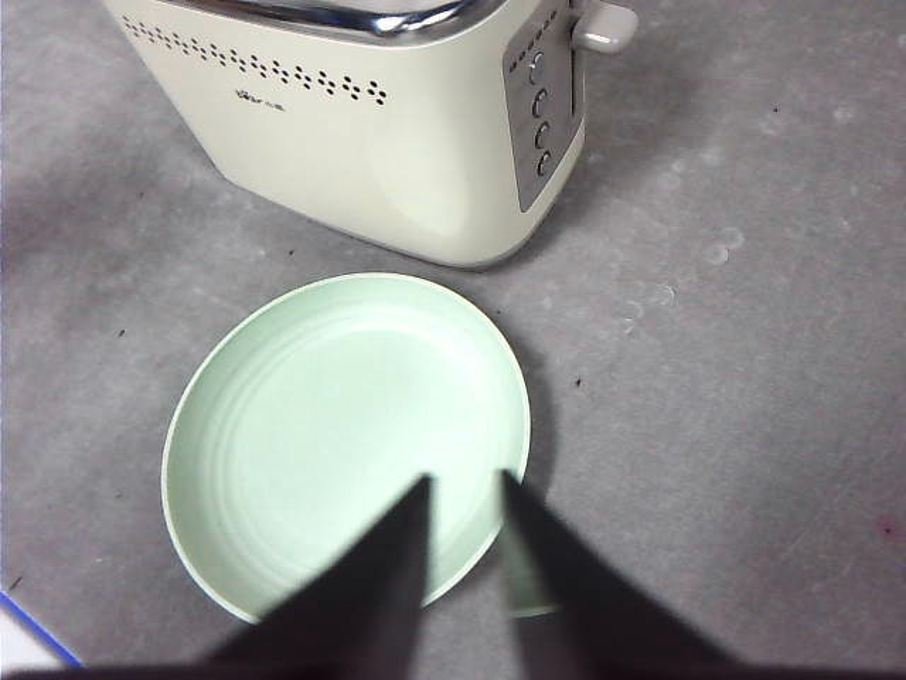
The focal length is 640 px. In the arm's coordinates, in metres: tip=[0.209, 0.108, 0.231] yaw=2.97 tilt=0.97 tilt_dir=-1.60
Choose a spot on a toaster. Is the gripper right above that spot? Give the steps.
Toaster: at (416, 126)
Where the gripper would land: (554, 651)
Gap right in the image ≈ -0.039 m
Gap up in the image ≈ 0.201 m
Image right, in the arm's axes = (cos(yaw), sin(yaw)) = (cos(2.97), sin(2.97)) = (-0.985, 0.171)
Image up, in the arm's axes = (-sin(yaw), cos(yaw)) = (-0.171, -0.985)
Move = gap right × image right + gap up × image up = -0.039 × (-0.985, 0.171) + 0.201 × (-0.171, -0.985) = (0.004, -0.205) m
Goal = tip + move = (0.209, 0.108) + (0.004, -0.205) = (0.213, -0.097) m
Distance to move = √(0.004² + (-0.205)²) = 0.205 m
Lined up (within 0.02 m)? 0.205 ≥ 0.02, so no
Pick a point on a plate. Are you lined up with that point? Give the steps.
Plate: at (363, 383)
Where the gripper would land: (554, 651)
Gap right in the image ≈ -0.102 m
Gap up in the image ≈ 0.143 m
Image right, in the arm's axes = (cos(yaw), sin(yaw)) = (cos(2.97), sin(2.97)) = (-0.985, 0.171)
Image up, in the arm's axes = (-sin(yaw), cos(yaw)) = (-0.171, -0.985)
Move = gap right × image right + gap up × image up = -0.102 × (-0.985, 0.171) + 0.143 × (-0.171, -0.985) = (0.076, -0.158) m
Goal = tip + move = (0.209, 0.108) + (0.076, -0.158) = (0.285, -0.050) m
Distance to move = √(0.076² + (-0.158)²) = 0.175 m
Lined up (within 0.02 m)? 0.175 ≥ 0.02, so no
